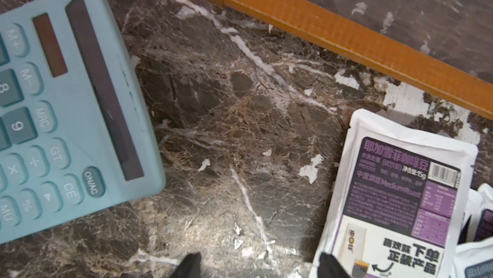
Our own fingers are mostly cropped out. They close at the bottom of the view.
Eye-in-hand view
The remaining forward travel before the fingers are even with the purple pouch located at (403, 211) is 7 centimetres.
The side-to-side move that centers the gripper on the purple pouch located at (403, 211) is 11 centimetres to the right.
